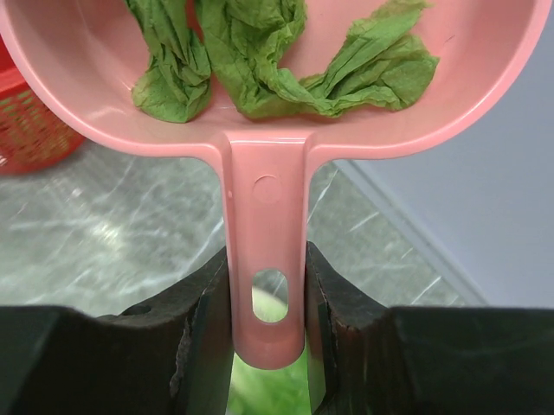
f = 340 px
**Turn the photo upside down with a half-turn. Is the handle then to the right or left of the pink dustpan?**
left

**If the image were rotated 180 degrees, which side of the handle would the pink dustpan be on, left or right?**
right

